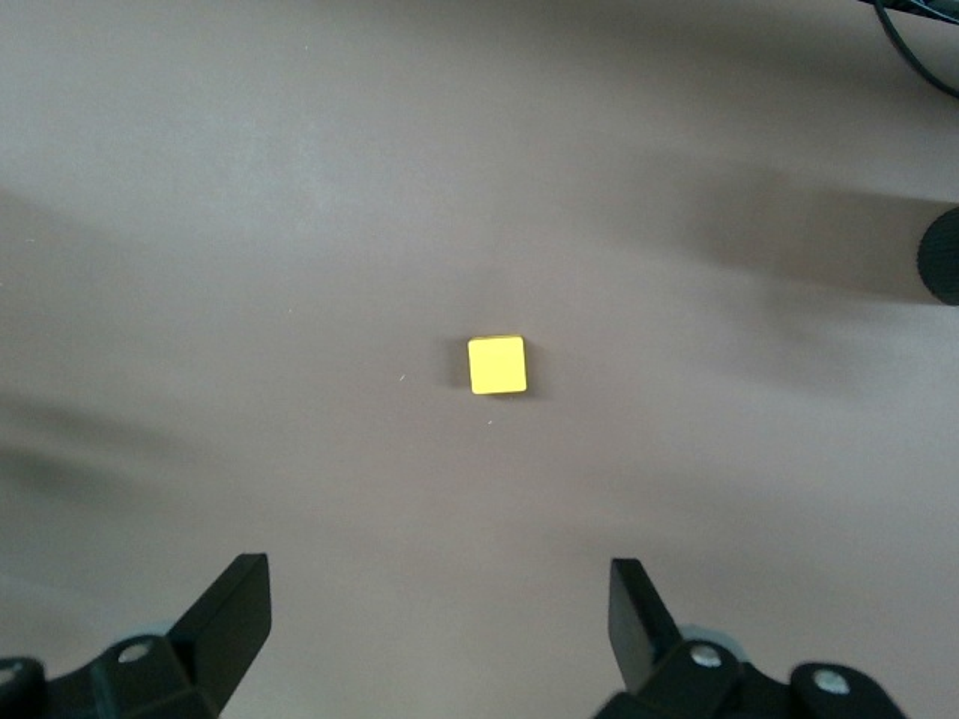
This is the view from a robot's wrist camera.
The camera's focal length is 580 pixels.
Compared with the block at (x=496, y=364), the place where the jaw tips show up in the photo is lower.
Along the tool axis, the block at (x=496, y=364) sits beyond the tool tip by 14.5 inches.
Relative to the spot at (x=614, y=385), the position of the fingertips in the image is lower.
